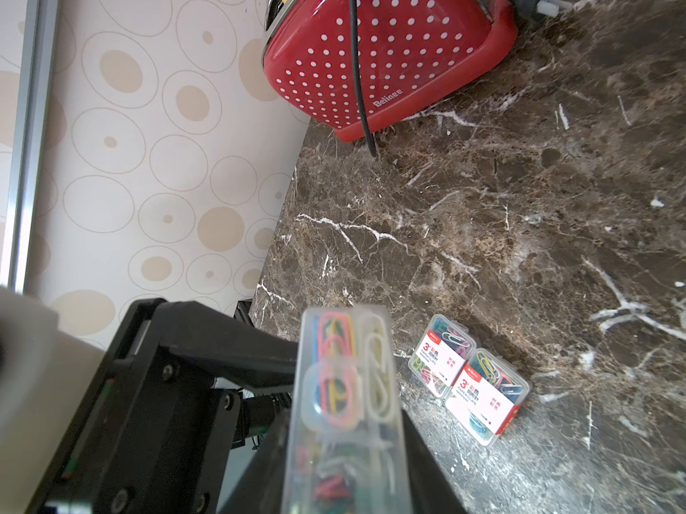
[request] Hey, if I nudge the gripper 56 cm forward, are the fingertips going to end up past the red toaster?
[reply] yes
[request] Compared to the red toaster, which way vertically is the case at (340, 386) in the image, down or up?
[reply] down
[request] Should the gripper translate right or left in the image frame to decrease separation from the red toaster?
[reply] right
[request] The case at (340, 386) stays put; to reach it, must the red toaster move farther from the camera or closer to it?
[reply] closer
